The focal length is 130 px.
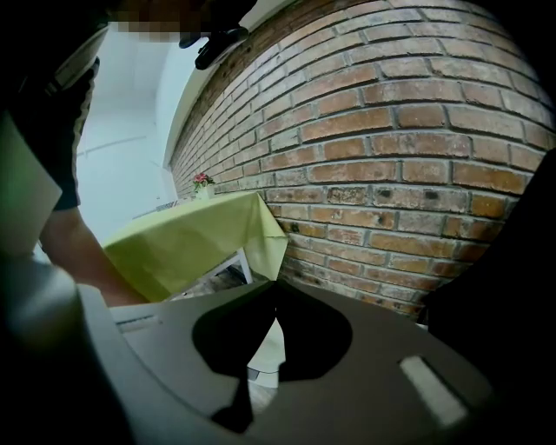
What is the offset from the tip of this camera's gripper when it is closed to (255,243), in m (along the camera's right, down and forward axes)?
(-0.096, 0.066, 0.479)

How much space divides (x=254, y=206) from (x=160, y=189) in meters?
2.444

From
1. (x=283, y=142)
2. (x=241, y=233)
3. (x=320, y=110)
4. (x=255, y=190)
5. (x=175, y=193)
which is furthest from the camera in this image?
(x=175, y=193)

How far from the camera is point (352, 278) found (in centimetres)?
38.1

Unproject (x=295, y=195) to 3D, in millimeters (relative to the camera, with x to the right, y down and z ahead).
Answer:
(57, -74, 426)

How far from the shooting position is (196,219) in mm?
357

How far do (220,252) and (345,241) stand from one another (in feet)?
1.312

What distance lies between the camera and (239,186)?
2.043ft

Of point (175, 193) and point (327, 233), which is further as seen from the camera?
point (175, 193)

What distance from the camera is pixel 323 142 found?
30.8 centimetres

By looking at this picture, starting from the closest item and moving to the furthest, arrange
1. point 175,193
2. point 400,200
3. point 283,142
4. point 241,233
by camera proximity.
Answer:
point 400,200
point 283,142
point 241,233
point 175,193

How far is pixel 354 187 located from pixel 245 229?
0.392 metres

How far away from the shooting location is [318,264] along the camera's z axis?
460 millimetres

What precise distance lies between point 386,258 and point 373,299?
176 mm

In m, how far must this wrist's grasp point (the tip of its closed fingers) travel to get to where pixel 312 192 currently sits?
0.323

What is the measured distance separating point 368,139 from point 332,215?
22.0 cm

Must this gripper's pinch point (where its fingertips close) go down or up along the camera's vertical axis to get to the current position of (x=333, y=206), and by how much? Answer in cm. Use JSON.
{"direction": "up", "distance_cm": 8.5}

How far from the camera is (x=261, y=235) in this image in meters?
0.562

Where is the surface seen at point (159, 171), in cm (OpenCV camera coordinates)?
(-219.1, -84.6, 185.4)

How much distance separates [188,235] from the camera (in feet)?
1.102

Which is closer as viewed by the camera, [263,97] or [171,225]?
[171,225]

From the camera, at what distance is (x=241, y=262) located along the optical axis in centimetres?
54.5

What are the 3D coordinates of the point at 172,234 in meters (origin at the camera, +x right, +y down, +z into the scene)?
(-0.289, 0.046, 0.300)

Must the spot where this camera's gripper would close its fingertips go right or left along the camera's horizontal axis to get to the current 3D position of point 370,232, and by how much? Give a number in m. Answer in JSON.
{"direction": "right", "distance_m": 0.250}

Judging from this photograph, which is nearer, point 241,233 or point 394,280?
point 394,280

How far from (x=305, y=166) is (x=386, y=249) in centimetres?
32.3

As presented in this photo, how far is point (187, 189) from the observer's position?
1384 mm
